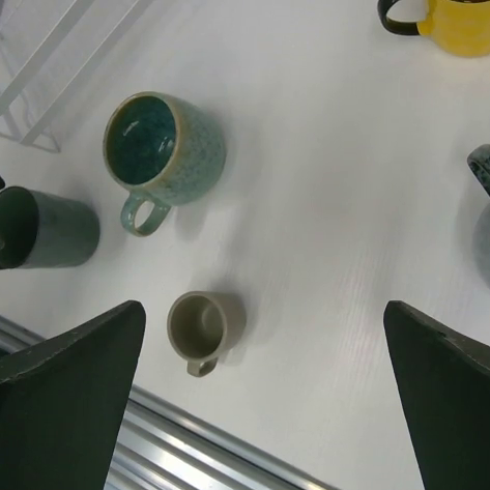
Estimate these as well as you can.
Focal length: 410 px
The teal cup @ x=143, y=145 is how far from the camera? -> 43.5 centimetres
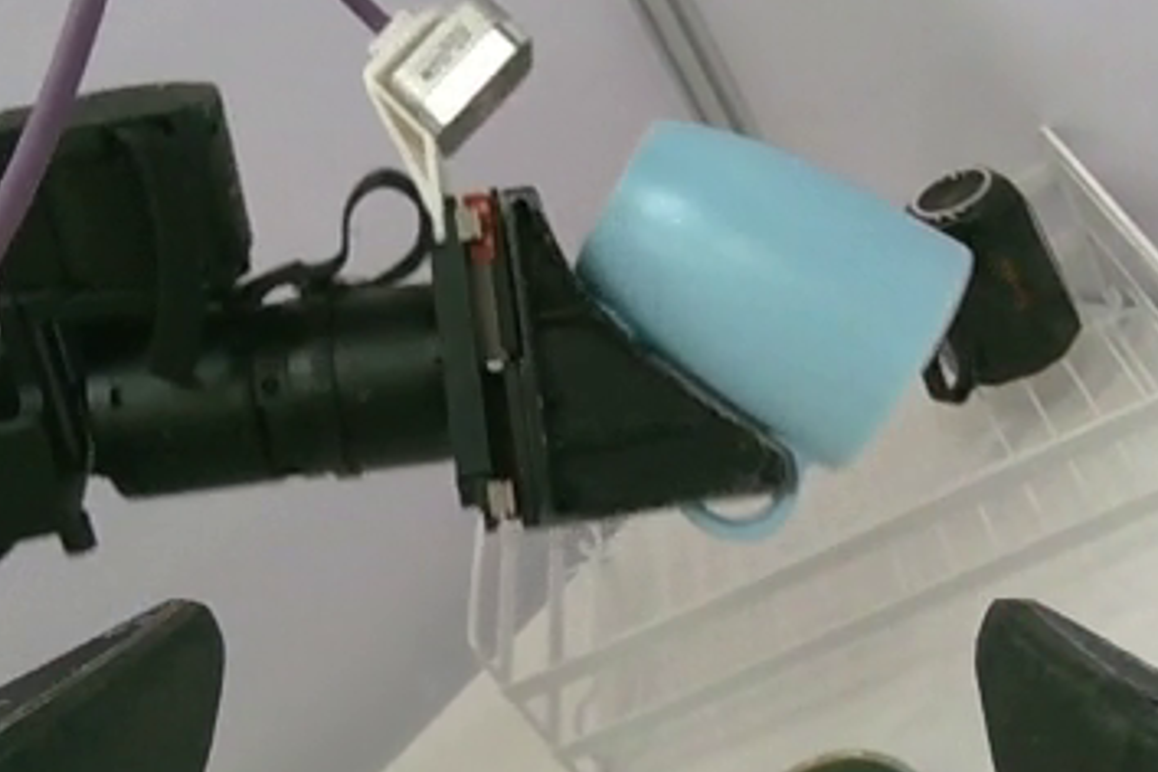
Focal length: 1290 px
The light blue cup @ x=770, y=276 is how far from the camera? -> 38.2 centimetres
